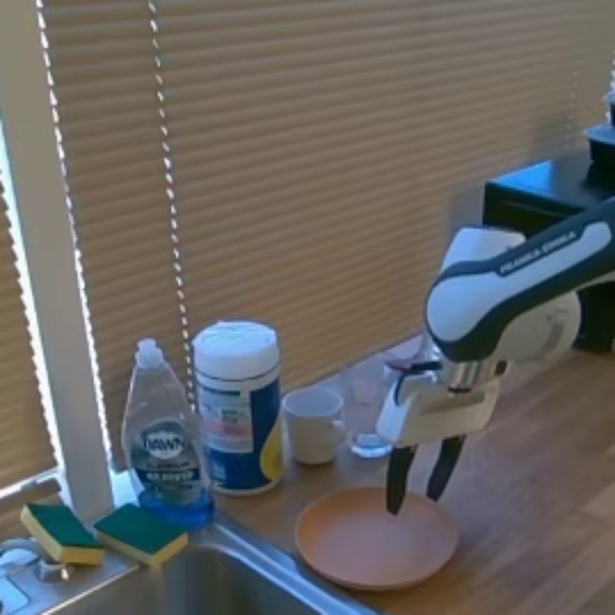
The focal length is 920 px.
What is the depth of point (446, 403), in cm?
108.1
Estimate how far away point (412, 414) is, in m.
1.03
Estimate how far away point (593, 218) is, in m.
0.81
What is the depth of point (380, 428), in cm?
104.1
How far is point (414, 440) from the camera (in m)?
1.05
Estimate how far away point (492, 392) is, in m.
1.14
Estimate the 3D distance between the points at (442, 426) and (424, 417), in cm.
4.8
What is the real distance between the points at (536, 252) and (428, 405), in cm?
25.5
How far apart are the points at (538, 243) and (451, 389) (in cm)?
25.3
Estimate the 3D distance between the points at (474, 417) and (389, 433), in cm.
15.7
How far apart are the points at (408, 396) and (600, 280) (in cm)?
26.4
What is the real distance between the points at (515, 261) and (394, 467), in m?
0.32
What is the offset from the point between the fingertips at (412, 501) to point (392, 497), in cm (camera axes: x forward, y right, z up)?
-4.2, -2.9, 0.9
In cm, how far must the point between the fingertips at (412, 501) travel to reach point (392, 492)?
5.5
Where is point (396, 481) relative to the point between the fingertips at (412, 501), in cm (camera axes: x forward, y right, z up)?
-5.5, -2.5, 2.8
